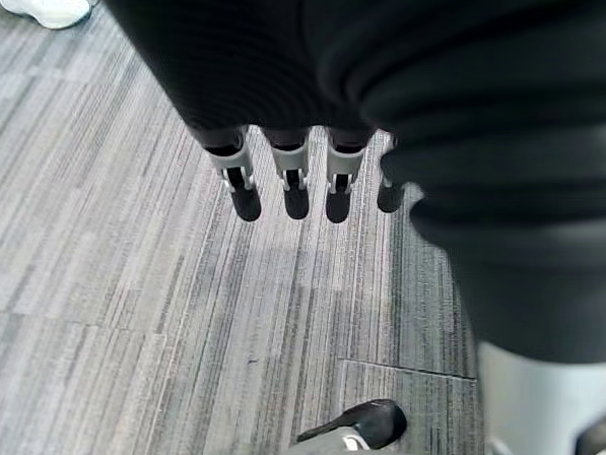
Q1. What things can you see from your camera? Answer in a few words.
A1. Robot hand and fingers, carpeted floor, white object

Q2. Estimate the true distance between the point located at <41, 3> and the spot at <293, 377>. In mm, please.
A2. 1069 mm

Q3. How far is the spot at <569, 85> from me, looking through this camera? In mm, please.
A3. 46 mm

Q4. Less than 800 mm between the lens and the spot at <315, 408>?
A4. Yes

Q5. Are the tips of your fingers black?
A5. Yes, the fingertips are black.

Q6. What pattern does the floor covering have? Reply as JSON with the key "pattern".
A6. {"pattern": "striped"}

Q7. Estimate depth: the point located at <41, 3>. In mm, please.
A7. 787 mm

